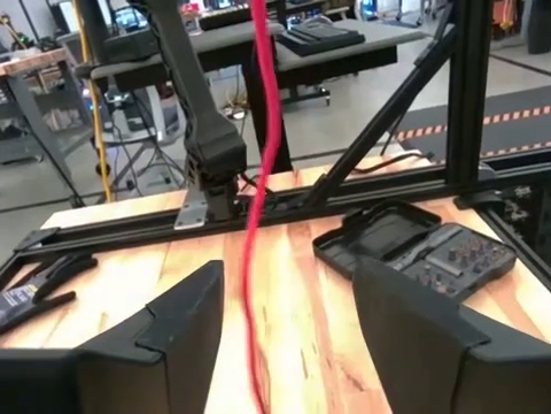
range to the surface at 186,32: 50.0 cm
nearer of the surface at 129,332 and the surface at 22,208: The surface at 129,332
deeper object, the surface at 156,247 vs the surface at 397,308: The surface at 156,247
the surface at 423,307 depth: 7.4 cm
